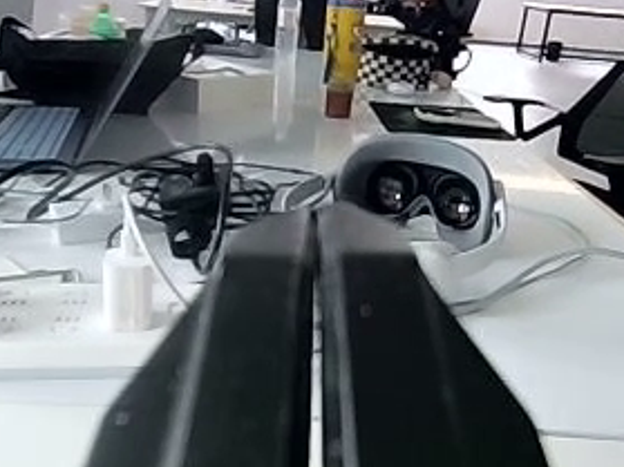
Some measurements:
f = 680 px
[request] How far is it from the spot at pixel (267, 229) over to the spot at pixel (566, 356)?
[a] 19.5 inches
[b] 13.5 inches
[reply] a
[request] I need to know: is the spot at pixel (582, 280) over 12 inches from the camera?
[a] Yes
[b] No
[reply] a
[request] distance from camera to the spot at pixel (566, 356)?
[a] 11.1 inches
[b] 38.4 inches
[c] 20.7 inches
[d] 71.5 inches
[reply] c
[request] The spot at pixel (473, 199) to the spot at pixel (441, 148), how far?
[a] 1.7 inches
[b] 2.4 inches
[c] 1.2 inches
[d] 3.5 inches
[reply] b
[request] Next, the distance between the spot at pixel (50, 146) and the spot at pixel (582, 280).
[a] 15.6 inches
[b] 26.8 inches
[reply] b
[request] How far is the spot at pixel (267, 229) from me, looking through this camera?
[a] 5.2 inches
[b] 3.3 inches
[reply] b
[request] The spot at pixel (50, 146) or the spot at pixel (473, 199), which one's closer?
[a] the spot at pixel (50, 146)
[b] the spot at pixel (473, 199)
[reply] b
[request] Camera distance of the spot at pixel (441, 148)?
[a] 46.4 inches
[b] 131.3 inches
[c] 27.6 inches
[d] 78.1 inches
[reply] c
